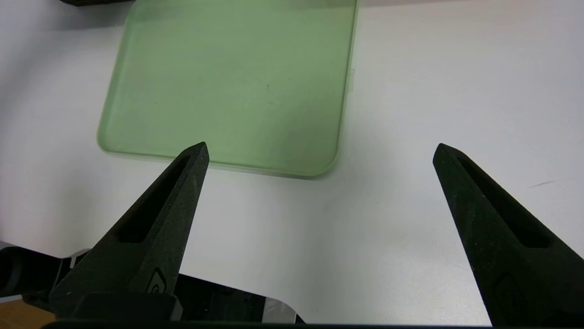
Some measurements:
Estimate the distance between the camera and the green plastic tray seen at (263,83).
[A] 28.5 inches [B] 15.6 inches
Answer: [B] 15.6 inches
